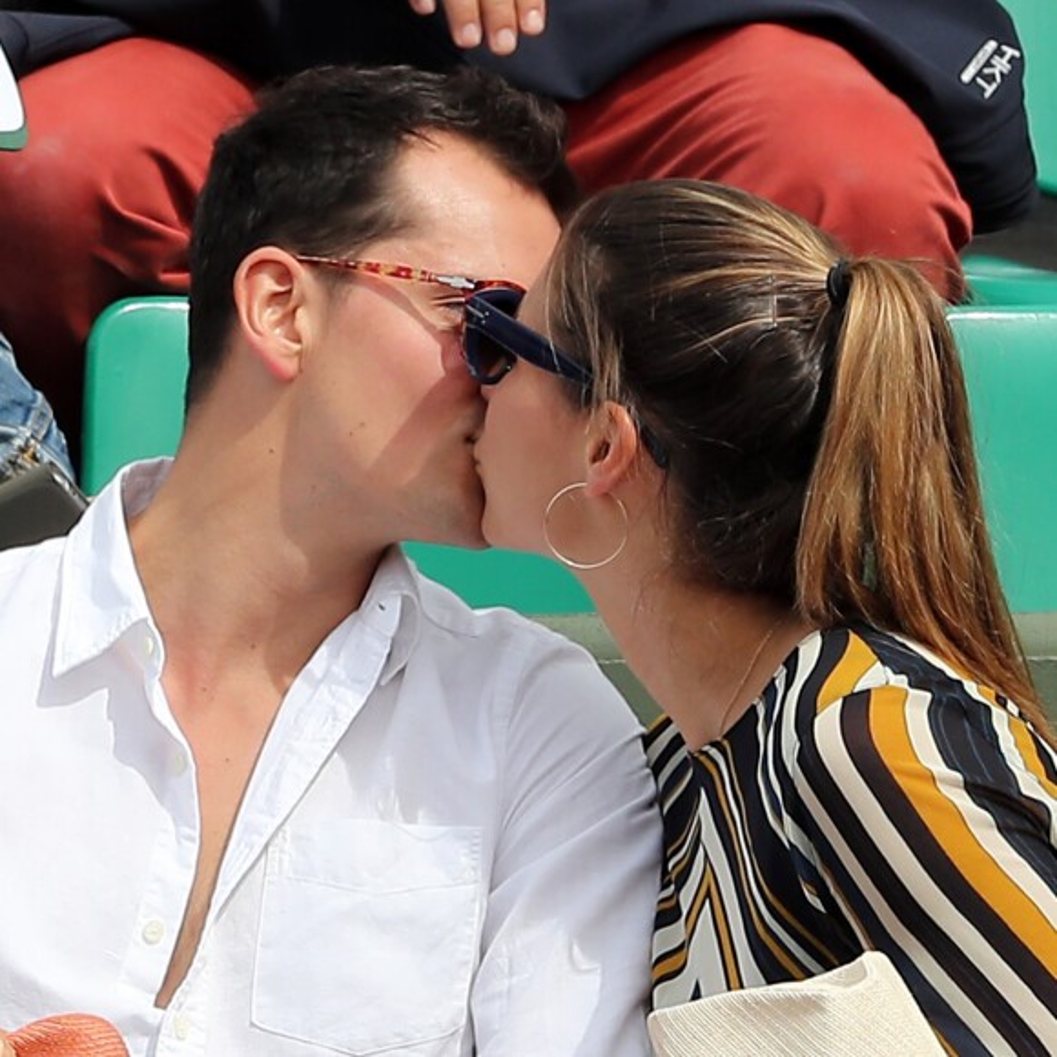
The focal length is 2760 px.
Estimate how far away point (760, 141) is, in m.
1.895
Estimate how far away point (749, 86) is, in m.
1.925
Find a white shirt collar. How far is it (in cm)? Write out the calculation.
Position in the image: (128, 605)
Edges: (62, 569), (420, 605)
Span in the image = √((420 - 62)² + (605 - 569)²) = 360 px
Actual span ≈ 20.2 cm
Depth = focal length · actual span / span in the image = 2760 · 20.2 / 360 = 154.9 cm
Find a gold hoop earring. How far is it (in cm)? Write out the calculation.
Position in the image: (565, 556)
Edges: (547, 503), (615, 560)
Span in the image = √((615 - 547)² + (560 - 503)²) = 89 px
Actual span ≈ 4.7 cm
Depth = focal length · actual span / span in the image = 2760 · 4.7 / 89 = 145.8 cm
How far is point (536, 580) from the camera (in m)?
1.894
